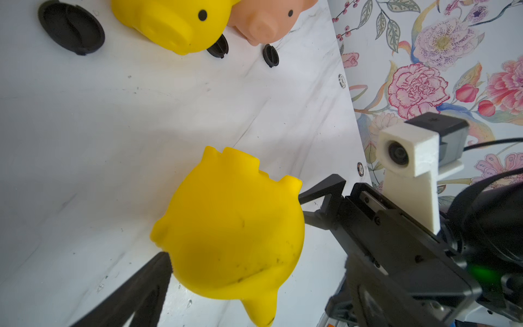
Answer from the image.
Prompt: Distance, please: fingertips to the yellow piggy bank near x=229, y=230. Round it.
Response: 2 centimeters.

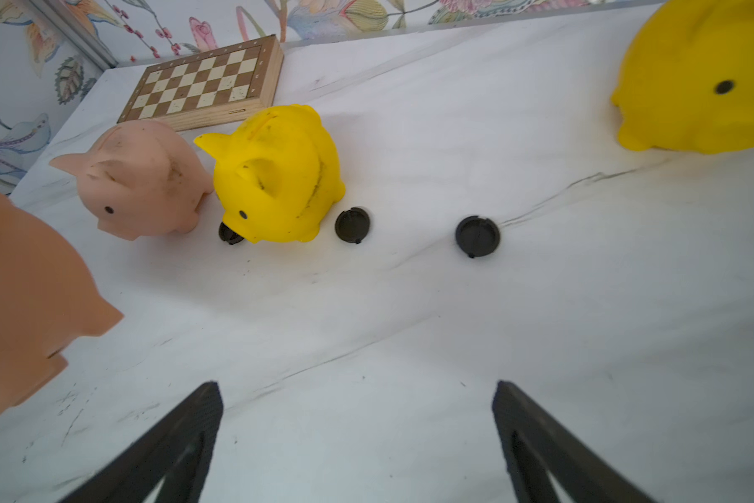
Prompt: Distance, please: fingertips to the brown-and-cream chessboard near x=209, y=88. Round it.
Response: 44 centimeters.

